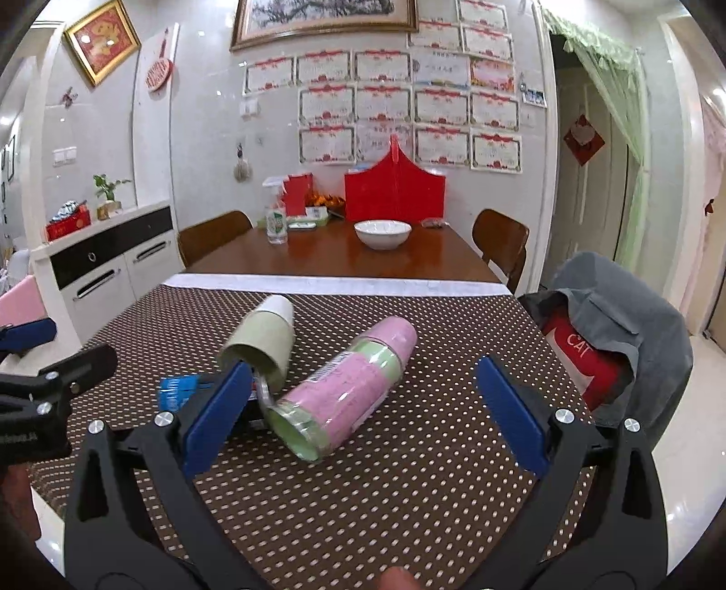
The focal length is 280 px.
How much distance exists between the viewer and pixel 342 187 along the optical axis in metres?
1.29

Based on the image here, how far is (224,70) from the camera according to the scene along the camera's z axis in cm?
104.9

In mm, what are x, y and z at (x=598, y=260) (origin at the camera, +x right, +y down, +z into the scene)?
(585, -51, 518)

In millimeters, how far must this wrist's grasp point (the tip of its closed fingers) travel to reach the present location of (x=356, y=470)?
163

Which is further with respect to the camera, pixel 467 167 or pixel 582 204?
pixel 582 204

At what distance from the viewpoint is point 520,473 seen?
19.0cm

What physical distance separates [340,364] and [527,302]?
548mm

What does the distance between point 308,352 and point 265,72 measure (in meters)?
1.41

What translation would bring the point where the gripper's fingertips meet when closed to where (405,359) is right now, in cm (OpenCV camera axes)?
(4.5, 5.2, 17.5)

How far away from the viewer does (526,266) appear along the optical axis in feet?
4.55

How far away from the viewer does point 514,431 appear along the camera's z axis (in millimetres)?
75

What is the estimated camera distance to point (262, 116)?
1.16m

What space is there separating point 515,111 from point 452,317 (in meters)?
1.24

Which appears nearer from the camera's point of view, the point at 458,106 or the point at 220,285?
the point at 220,285

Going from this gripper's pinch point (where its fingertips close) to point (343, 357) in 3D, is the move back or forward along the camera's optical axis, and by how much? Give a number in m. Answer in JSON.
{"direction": "forward", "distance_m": 0.139}

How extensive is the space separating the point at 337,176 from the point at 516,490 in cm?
132.9

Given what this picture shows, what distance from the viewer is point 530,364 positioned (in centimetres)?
33.0

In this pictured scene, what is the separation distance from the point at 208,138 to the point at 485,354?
5.243 feet

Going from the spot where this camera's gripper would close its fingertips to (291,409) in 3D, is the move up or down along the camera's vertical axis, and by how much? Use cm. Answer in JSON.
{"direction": "down", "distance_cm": 7.0}

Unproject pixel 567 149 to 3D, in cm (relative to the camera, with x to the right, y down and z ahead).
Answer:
(165.9, -107.2, 165.8)

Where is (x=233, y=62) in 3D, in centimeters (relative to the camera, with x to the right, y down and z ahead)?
(-70.3, -116.2, 103.0)

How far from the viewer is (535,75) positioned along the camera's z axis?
946 millimetres

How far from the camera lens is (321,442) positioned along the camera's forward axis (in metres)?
0.20

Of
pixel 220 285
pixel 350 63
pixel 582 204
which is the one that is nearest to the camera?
pixel 220 285

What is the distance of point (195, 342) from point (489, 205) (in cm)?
134.2

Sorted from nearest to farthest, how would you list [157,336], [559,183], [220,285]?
1. [157,336]
2. [220,285]
3. [559,183]

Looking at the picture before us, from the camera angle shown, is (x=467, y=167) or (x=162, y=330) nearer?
(x=162, y=330)
